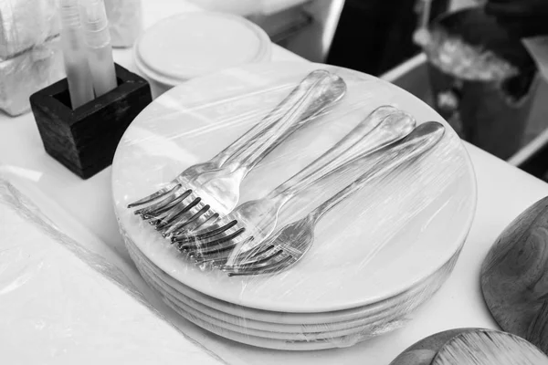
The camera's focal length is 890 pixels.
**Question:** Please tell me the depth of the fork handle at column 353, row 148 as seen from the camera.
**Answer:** Approx. 635 mm.

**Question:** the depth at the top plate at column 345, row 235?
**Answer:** Approx. 582 mm.

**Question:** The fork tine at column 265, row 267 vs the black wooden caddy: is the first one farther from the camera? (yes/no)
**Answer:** No.

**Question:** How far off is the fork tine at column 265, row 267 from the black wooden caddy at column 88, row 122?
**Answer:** Approx. 197 mm.

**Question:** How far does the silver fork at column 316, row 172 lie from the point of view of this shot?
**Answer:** Approx. 618 mm.

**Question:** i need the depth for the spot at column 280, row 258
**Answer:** Approx. 558 mm.

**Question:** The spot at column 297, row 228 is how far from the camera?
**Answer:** Approx. 578 mm.

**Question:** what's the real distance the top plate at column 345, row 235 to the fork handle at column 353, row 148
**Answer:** Approx. 80 mm.

